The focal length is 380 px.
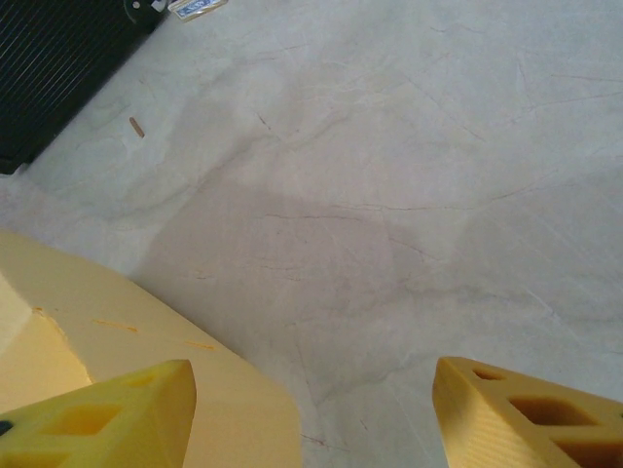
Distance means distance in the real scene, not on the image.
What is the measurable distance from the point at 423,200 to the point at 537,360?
0.273ft

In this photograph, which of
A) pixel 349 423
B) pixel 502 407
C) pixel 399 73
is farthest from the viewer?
pixel 399 73

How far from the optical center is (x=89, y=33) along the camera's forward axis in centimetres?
36.8

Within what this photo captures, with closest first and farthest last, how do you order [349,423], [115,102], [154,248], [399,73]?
[349,423] → [399,73] → [154,248] → [115,102]

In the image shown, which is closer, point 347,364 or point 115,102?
point 347,364

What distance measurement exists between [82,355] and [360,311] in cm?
11.9

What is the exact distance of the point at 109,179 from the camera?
1.158ft

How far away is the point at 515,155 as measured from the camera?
0.17 metres

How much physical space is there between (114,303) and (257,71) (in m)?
0.19

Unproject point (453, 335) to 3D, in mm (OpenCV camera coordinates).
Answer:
(62, 43, 162)

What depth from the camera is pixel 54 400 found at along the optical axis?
7.1 cm

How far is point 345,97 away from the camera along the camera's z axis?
9.17 inches

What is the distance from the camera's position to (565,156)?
160mm

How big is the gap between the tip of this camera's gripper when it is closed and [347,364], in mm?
95

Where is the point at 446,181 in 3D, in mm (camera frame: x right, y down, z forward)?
(67, -26, 184)

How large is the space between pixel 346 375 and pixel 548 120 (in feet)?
0.48

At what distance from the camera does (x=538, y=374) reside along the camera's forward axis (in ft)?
0.47

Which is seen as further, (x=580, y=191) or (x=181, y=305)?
(x=181, y=305)

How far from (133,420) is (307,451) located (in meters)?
0.14

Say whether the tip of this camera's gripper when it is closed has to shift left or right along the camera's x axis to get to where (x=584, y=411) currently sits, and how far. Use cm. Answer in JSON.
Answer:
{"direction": "right", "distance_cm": 4.5}

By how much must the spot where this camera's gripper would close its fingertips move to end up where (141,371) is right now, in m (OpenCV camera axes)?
(-0.038, -0.005, -0.009)

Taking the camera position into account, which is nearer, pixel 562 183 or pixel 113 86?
pixel 562 183

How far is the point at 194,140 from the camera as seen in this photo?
302mm

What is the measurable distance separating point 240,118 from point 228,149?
0.083ft

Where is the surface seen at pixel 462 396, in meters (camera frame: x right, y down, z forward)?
(0.031, 0.032, 0.076)

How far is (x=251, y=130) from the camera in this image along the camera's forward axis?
10.59 inches

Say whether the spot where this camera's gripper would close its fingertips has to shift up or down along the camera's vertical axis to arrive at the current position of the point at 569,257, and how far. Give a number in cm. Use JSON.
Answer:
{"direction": "up", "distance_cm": 2.6}
